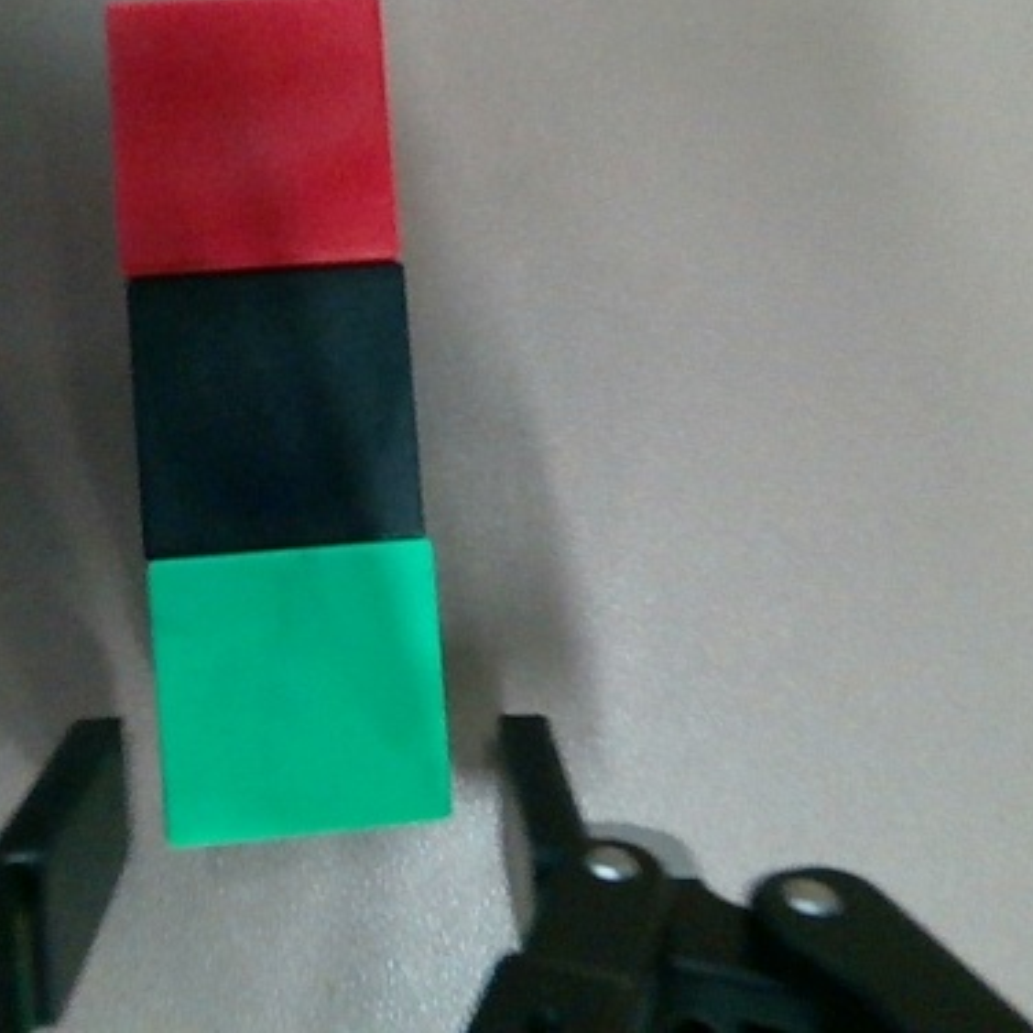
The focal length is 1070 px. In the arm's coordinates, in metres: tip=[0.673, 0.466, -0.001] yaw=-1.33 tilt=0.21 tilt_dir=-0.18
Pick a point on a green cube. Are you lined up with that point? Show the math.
Green cube: at (298, 696)
Where the gripper would land: (310, 764)
Error right in the image ≈ -0.003 m
Error up in the image ≈ 0.019 m
Image right, in the arm's axes = (cos(yaw), sin(yaw)) = (cos(-1.33), sin(-1.33)) = (0.238, -0.971)
Image up, in the arm's axes = (-sin(yaw), cos(yaw)) = (0.971, 0.238)
Move = error right × image right + error up × image up = -0.003 × (0.238, -0.971) + 0.019 × (0.971, 0.238) = (0.018, 0.007) m
New position = tip + move = (0.673, 0.466) + (0.018, 0.007) = (0.691, 0.473) m
Distance to move = √(0.018² + 0.007²) = 0.019 m
Lined up (within 0.02 m)? 0.019 < 0.02, so yes
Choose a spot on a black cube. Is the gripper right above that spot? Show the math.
Black cube: at (276, 407)
Where the gripper would land: (310, 764)
Error right in the image ≈ -0.006 m
Error up in the image ≈ 0.053 m
Image right, in the arm's axes = (cos(yaw), sin(yaw)) = (cos(-1.33), sin(-1.33)) = (0.238, -0.971)
Image up, in the arm's axes = (-sin(yaw), cos(yaw)) = (0.971, 0.238)
Move = error right × image right + error up × image up = -0.006 × (0.238, -0.971) + 0.053 × (0.971, 0.238) = (0.050, 0.018) m
New position = tip + move = (0.673, 0.466) + (0.050, 0.018) = (0.723, 0.484) m
Distance to move = √(0.050² + 0.018²) = 0.053 m
Lined up (within 0.02 m)? 0.053 ≥ 0.02, so no
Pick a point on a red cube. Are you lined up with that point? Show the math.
Red cube: at (251, 125)
Where the gripper would land: (310, 764)
Error right in the image ≈ -0.008 m
Error up in the image ≈ 0.086 m
Image right, in the arm's axes = (cos(yaw), sin(yaw)) = (cos(-1.33), sin(-1.33)) = (0.238, -0.971)
Image up, in the arm's axes = (-sin(yaw), cos(yaw)) = (0.971, 0.238)
Move = error right × image right + error up × image up = -0.008 × (0.238, -0.971) + 0.086 × (0.971, 0.238) = (0.082, 0.028) m
New position = tip + move = (0.673, 0.466) + (0.082, 0.028) = (0.755, 0.494) m
Distance to move = √(0.082² + 0.028²) = 0.087 m
Lined up (within 0.02 m)? 0.087 ≥ 0.02, so no
